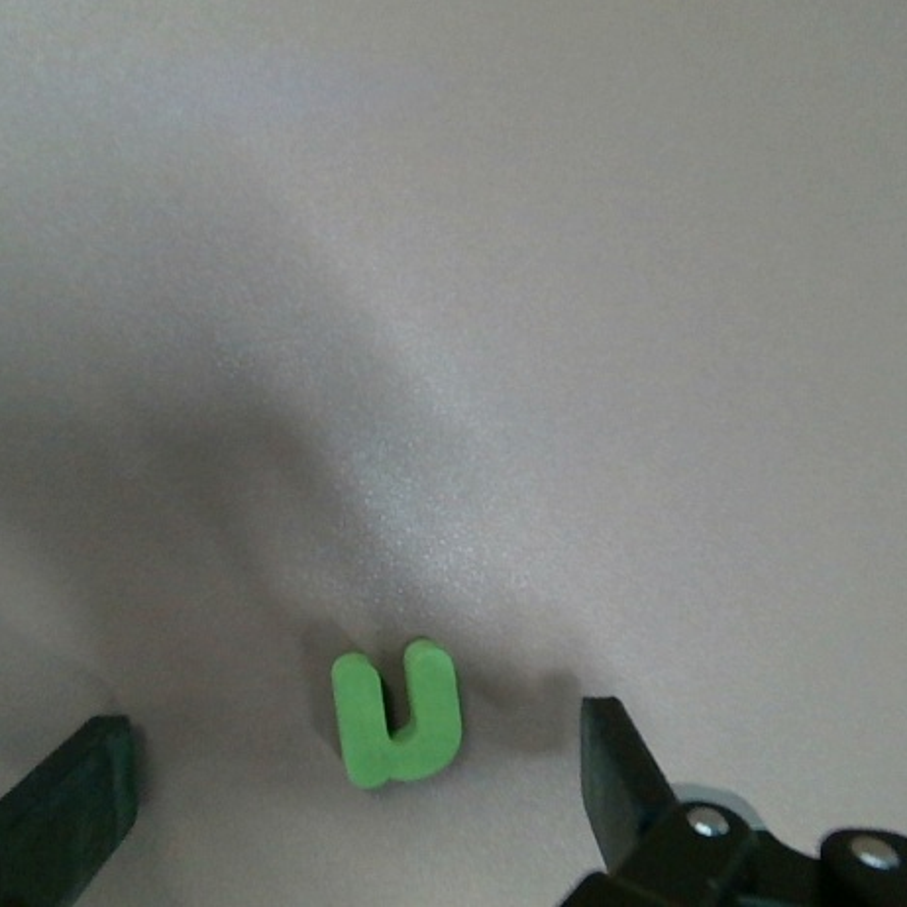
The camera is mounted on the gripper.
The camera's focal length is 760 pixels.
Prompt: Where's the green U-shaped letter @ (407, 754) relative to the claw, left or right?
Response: Right.

